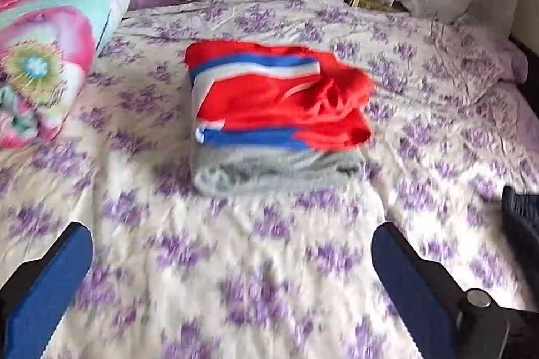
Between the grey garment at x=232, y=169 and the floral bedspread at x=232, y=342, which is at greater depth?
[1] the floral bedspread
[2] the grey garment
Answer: 2
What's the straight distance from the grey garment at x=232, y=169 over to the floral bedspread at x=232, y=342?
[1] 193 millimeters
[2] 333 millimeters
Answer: 1
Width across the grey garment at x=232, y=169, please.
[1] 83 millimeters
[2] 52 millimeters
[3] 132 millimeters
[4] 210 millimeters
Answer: 2
